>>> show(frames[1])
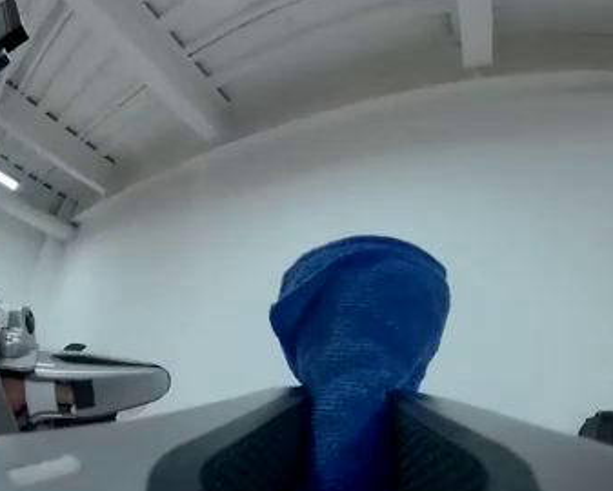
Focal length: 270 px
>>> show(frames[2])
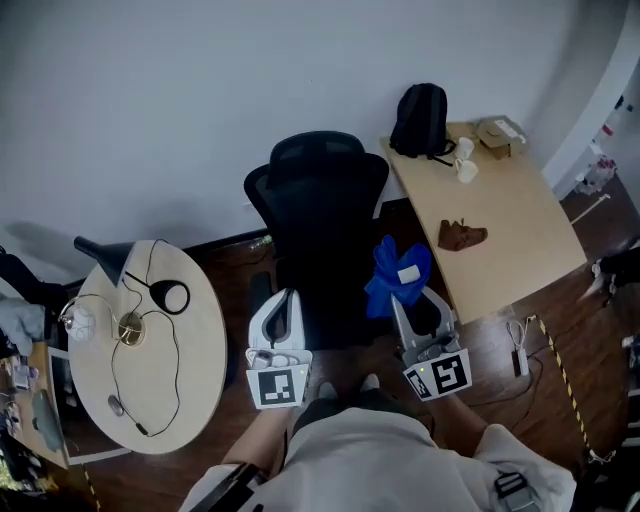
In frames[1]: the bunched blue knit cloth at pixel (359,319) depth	10 cm.
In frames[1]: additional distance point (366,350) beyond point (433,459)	4 cm.
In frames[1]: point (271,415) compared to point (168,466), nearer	Point (168,466).
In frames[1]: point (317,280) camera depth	11 cm.
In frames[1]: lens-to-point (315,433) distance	9 cm.
